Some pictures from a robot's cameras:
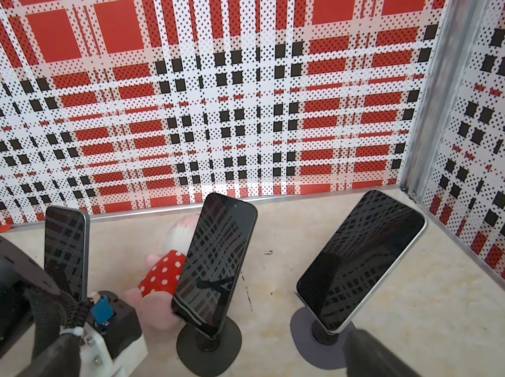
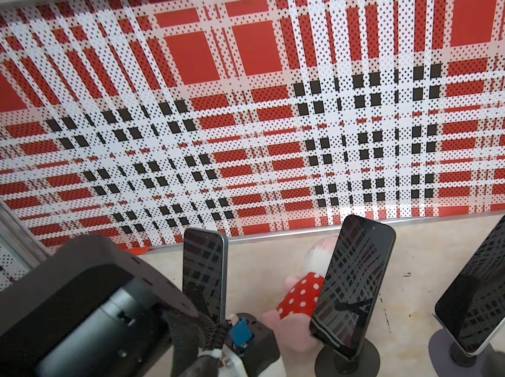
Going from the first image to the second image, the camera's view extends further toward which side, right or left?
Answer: left
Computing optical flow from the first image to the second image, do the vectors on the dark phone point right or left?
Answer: right
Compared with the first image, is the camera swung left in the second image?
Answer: yes
